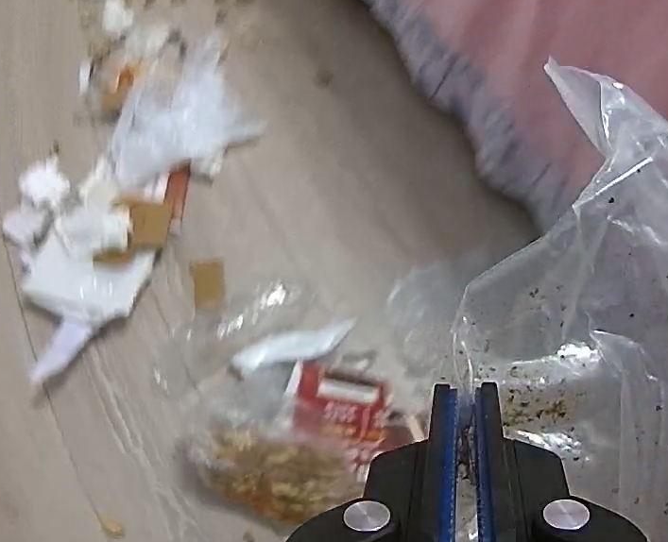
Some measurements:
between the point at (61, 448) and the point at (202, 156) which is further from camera the point at (202, 156)
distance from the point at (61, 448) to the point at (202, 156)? about 39.2 centimetres
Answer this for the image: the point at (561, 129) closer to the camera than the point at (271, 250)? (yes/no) yes
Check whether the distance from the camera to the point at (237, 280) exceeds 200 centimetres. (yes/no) no
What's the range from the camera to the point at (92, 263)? about 64.1 centimetres
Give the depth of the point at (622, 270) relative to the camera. about 12.4 centimetres
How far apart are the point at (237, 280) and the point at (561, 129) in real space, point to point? about 39.5 centimetres
